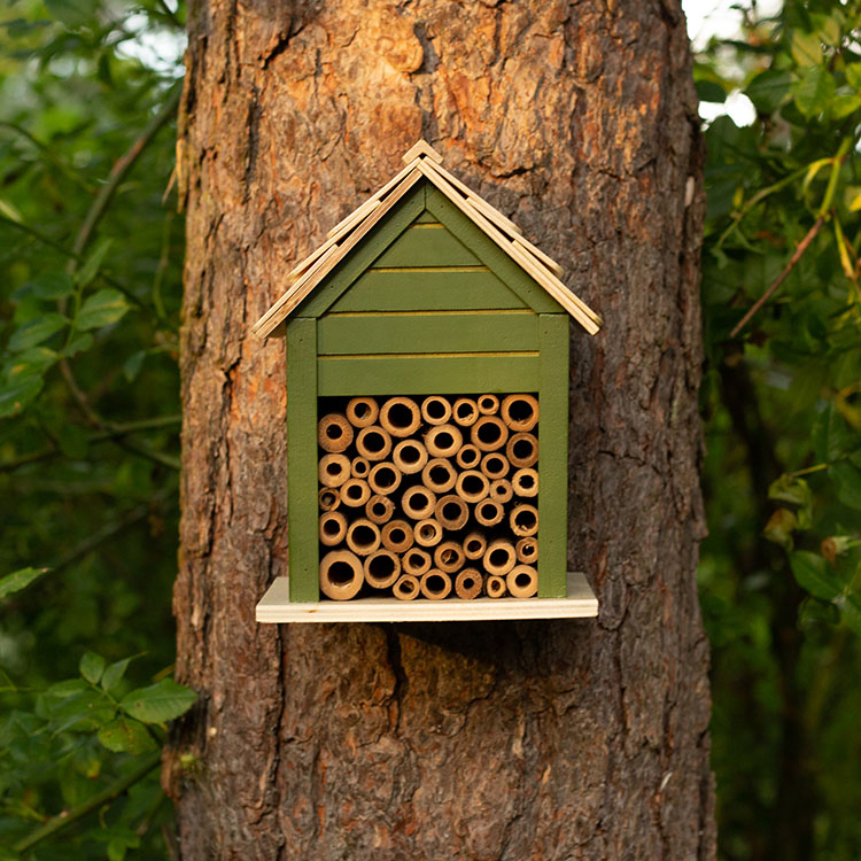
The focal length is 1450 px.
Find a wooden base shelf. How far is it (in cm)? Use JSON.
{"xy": [428, 609], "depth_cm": 73.2}
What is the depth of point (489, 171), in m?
0.834
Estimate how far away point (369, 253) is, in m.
0.759
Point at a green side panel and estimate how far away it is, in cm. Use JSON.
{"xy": [301, 457], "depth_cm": 75.6}
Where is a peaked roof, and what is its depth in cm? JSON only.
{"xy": [386, 202], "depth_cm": 75.3}
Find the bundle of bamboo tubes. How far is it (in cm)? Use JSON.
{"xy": [429, 497], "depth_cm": 76.0}
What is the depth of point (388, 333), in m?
0.760
